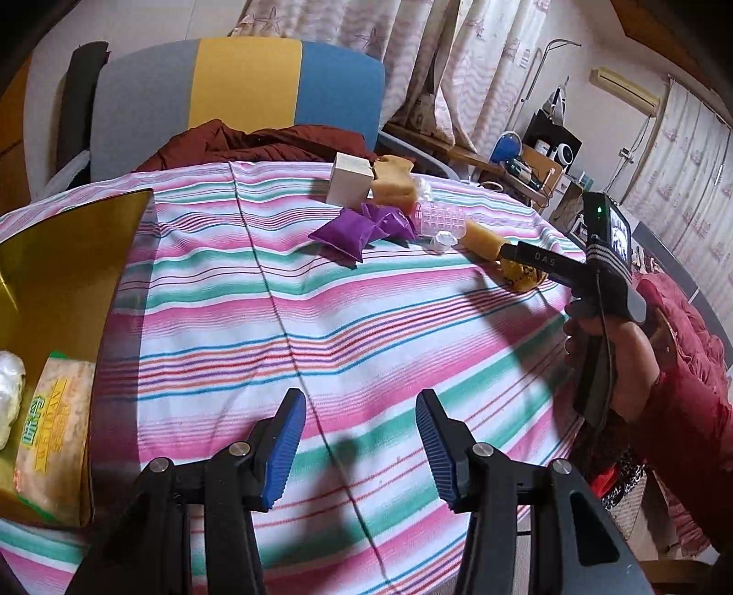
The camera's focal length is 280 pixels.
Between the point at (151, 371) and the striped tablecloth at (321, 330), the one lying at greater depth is the striped tablecloth at (321, 330).
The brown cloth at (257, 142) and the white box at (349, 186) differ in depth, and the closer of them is the white box.
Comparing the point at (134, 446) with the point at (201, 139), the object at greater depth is the point at (201, 139).
